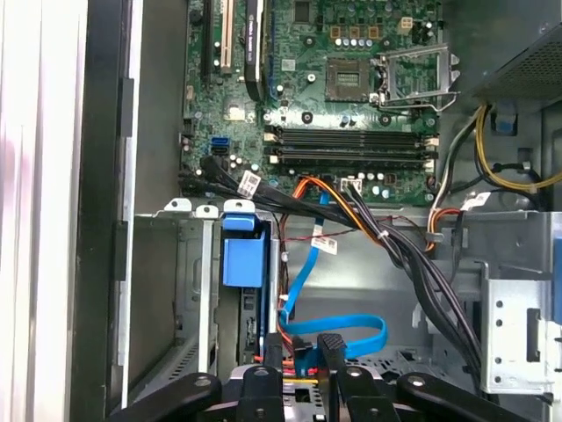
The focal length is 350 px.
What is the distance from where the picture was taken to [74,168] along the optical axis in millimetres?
358

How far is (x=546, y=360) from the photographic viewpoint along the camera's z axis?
0.602 ft

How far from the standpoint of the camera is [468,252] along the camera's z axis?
26.5 cm

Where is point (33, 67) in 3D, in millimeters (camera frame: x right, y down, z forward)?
(-259, -157, 363)

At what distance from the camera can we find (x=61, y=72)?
1.187 feet

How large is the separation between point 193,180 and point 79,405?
17.4 centimetres

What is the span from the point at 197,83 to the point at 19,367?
33.8 centimetres

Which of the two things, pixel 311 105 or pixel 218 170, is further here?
pixel 311 105

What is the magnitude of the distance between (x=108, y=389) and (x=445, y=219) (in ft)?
0.902

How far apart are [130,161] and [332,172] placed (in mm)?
191

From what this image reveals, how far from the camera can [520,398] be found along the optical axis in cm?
20.1

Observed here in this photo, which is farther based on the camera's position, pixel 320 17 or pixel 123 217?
pixel 320 17

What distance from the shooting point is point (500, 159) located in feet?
1.115

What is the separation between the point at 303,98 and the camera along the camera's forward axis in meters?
0.335

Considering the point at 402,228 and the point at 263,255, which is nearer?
the point at 263,255

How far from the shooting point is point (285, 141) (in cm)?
32.7

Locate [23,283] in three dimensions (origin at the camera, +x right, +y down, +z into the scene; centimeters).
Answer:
(-26.4, 6.9, 35.4)
